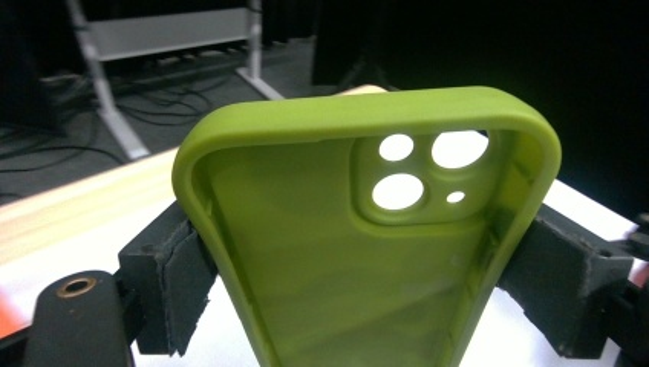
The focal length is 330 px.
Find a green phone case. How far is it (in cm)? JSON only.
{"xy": [345, 253], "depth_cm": 8.4}
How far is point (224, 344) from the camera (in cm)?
25.3
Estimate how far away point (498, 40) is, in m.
1.035
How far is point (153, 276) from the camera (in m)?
0.062
